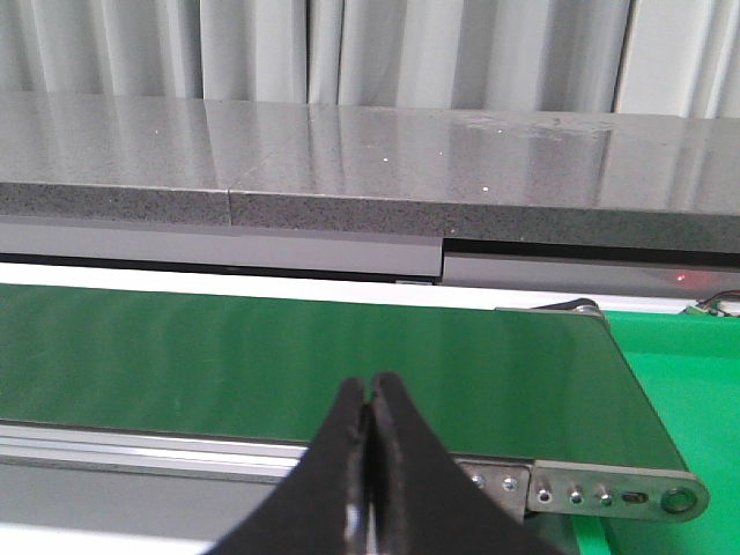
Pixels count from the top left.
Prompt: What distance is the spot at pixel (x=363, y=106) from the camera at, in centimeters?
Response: 109.0cm.

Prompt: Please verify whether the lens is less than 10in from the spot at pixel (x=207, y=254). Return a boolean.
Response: False

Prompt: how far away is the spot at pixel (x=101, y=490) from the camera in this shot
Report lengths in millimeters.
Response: 315mm.

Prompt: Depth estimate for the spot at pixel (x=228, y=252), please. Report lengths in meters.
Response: 0.619m.

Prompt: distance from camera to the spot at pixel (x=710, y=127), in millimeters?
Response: 983mm.

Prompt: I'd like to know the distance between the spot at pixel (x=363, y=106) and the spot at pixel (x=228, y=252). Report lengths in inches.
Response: 22.5in.

